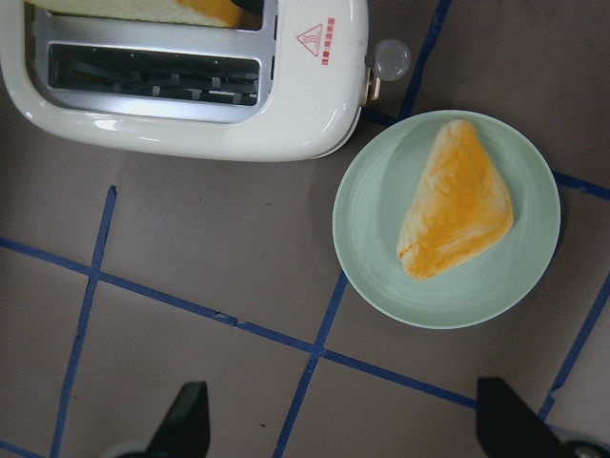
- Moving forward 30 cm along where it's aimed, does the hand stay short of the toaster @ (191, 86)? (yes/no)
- no
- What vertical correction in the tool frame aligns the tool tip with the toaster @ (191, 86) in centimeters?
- 13.9 cm up
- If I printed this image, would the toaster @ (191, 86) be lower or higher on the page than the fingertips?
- higher
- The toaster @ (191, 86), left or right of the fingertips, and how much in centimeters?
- 8.8 cm left
